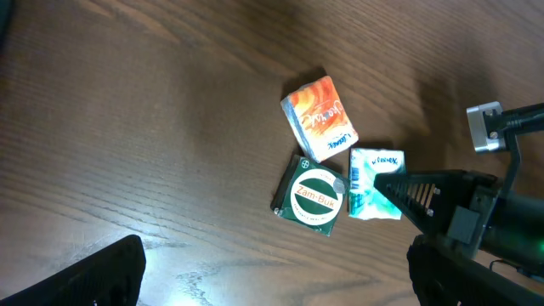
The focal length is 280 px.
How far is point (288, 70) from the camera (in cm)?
29.0
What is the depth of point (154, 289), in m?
0.257
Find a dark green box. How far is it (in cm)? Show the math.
Position in the image: (312, 189)
Endpoints: (280, 182), (340, 207)
Apparent span = sqrt((340 - 280)^2 + (207 - 182)^2) = 65 px
Physical span: about 6.6 cm
Distance = focal length * physical span / apparent span = 280 * 6.6 / 65 = 28.4 cm
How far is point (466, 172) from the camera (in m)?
0.244
